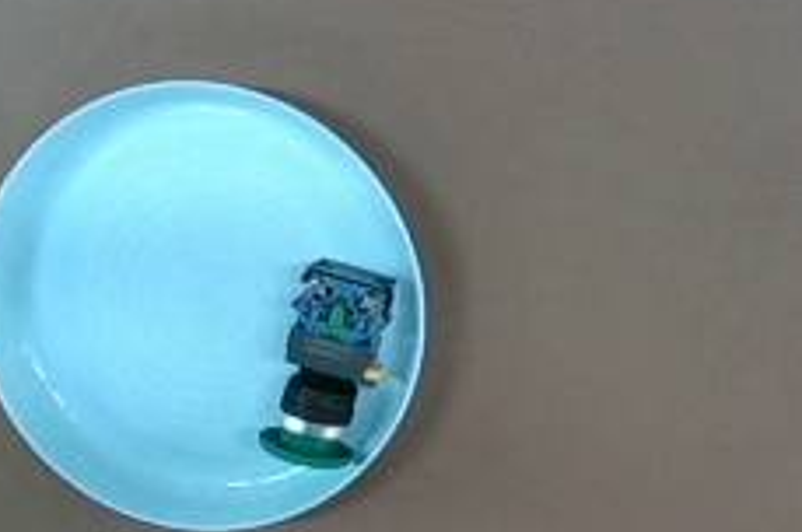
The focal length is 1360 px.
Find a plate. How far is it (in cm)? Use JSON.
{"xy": [92, 299], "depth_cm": 56.2}
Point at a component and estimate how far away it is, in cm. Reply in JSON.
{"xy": [327, 358], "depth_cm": 52.7}
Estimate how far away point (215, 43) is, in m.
0.543
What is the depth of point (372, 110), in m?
0.543
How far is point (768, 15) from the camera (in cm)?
52.6
